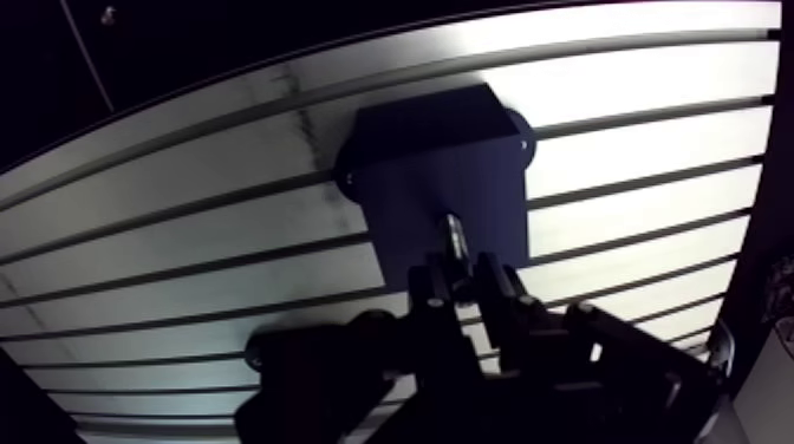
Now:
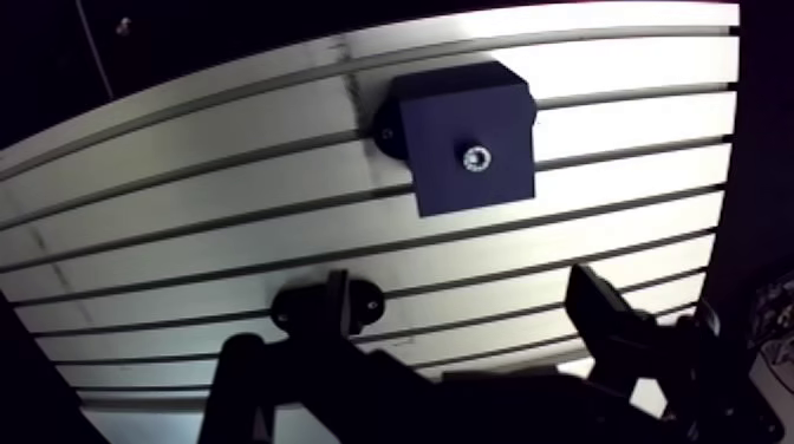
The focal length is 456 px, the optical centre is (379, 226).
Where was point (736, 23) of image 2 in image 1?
[777, 24]
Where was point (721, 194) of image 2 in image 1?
[746, 219]
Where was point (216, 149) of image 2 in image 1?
[163, 199]
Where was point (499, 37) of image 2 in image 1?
[486, 54]
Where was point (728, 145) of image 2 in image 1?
[758, 167]
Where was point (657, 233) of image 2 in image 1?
[673, 264]
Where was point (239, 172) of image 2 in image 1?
[191, 222]
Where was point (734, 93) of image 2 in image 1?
[770, 108]
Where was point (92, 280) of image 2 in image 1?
[66, 322]
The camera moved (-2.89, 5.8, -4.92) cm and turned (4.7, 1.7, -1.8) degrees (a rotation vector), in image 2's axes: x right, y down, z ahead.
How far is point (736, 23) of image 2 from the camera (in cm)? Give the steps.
In image 1: (777, 24)
Lens distortion: too large to triangulate
Depth ~ 26.2 cm
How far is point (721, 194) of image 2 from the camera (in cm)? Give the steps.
In image 1: (746, 219)
Lens distortion: too large to triangulate
Depth ~ 34.6 cm
